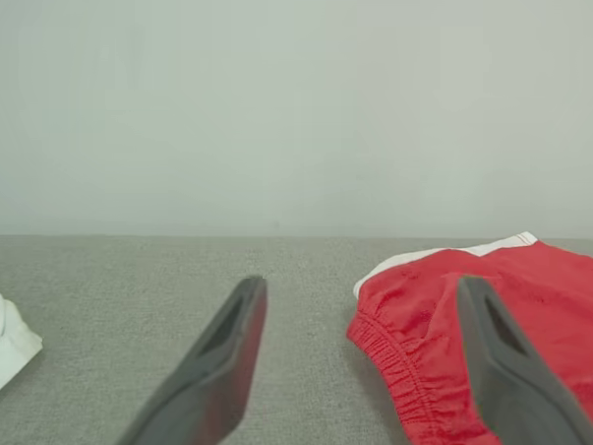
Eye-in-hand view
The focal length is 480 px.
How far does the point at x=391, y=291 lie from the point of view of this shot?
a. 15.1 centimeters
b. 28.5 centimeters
b.
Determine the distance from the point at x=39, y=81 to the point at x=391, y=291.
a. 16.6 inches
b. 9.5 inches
a.
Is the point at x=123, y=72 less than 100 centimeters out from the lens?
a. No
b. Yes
b.
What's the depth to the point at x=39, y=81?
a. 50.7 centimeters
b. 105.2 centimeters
a.
